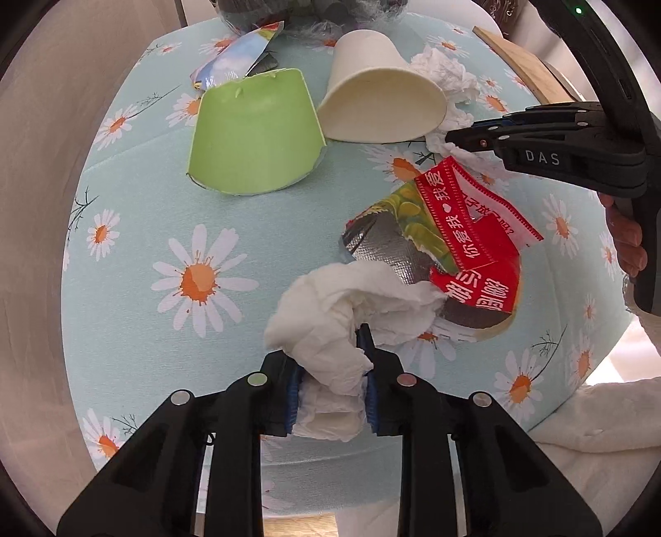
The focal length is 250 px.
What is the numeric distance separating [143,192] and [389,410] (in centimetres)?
19.7

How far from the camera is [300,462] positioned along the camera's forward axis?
11.2 centimetres

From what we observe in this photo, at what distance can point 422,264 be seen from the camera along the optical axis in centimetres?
11.8

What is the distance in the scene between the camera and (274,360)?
3.54 inches

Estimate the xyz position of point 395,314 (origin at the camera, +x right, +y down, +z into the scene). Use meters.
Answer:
(0.029, 0.021, 0.112)

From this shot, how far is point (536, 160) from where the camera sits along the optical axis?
86 millimetres

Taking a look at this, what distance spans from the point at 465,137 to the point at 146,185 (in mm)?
229

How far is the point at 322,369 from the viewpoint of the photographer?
0.086 meters

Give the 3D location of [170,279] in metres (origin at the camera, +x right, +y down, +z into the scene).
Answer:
(-0.096, 0.007, 0.130)

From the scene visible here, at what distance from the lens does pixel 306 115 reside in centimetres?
12.5

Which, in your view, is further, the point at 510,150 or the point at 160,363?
the point at 160,363

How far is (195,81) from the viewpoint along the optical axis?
0.490ft

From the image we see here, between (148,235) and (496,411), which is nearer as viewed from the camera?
(496,411)

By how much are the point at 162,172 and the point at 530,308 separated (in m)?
0.286

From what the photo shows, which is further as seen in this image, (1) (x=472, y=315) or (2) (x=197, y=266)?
(2) (x=197, y=266)

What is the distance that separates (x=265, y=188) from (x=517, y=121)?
18.1cm

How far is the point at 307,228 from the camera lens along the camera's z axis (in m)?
0.144

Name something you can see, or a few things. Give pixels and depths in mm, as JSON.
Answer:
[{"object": "red snack wrapper", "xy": [463, 231], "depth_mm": 130}, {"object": "daisy tablecloth", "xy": [165, 231], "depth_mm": 137}, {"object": "crumpled white tissue", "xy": [335, 318], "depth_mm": 92}, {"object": "blue wrapper", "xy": [240, 58], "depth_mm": 141}]
